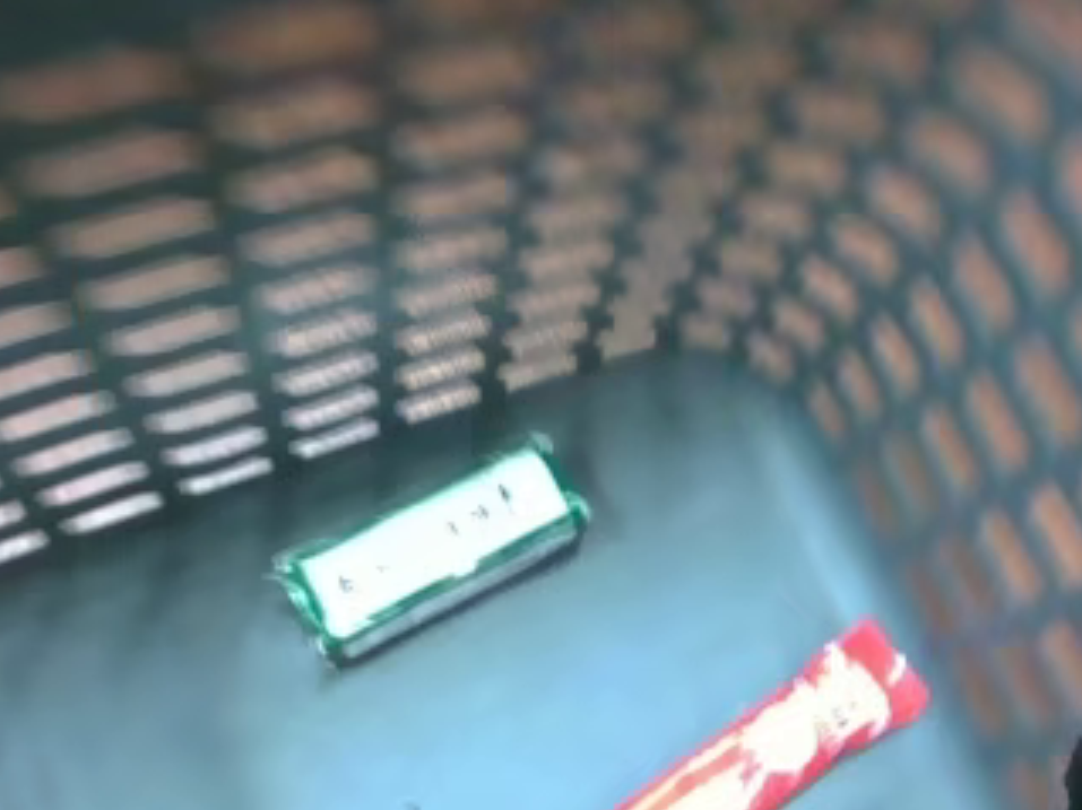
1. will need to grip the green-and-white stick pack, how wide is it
0.035 m
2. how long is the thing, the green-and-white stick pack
0.093 m
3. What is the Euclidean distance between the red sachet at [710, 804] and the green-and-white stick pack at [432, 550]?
0.116 m
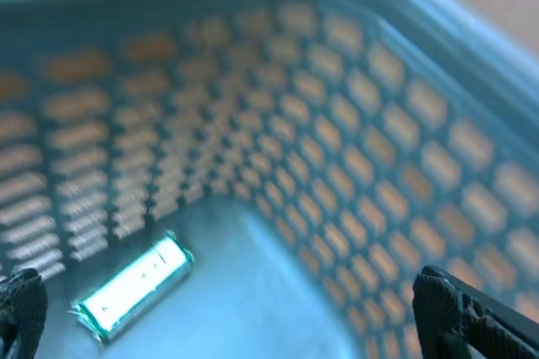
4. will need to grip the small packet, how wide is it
0.037 m
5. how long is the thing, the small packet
0.094 m
